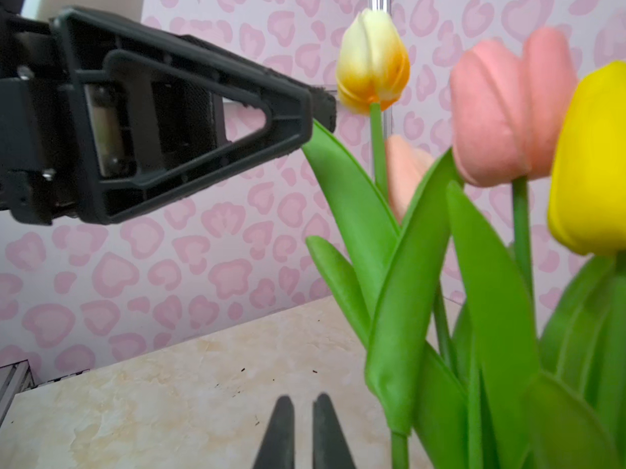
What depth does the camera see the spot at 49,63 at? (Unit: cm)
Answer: 10.6 centimetres
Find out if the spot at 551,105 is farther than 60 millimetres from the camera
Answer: Yes
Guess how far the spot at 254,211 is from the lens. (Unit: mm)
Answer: 692 millimetres
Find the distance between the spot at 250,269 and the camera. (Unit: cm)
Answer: 71.1 centimetres
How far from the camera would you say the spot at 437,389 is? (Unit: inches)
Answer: 4.1 inches
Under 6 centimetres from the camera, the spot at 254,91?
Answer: No
